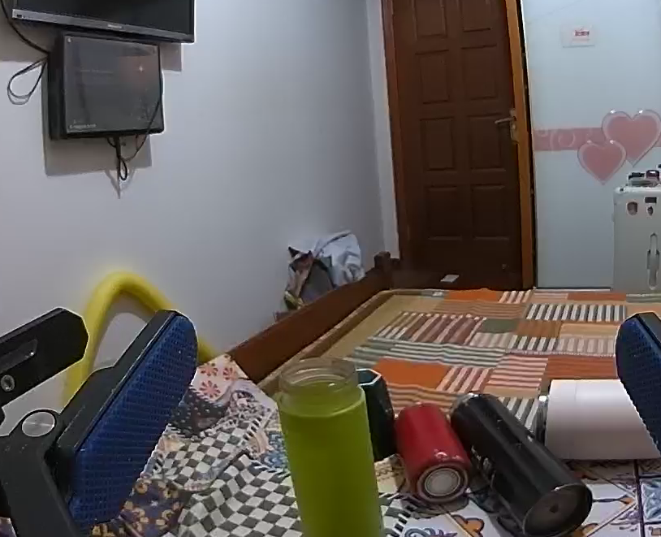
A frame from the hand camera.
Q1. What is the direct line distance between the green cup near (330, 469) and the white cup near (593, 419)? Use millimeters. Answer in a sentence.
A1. The 3D distance between the green cup near (330, 469) and the white cup near (593, 419) comes to 251 mm.

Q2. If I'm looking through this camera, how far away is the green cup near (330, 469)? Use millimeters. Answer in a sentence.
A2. The camera is separated from the green cup near (330, 469) by 321 mm.

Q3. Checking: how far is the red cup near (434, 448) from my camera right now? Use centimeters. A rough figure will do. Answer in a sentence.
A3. The depth of the red cup near (434, 448) is 43 cm.

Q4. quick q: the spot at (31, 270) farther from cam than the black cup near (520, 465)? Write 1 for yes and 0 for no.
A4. 1

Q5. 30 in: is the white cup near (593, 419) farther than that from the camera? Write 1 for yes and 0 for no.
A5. 0

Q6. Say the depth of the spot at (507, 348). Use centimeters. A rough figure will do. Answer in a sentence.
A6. From the viewpoint of this photo, the spot at (507, 348) is 115 cm away.

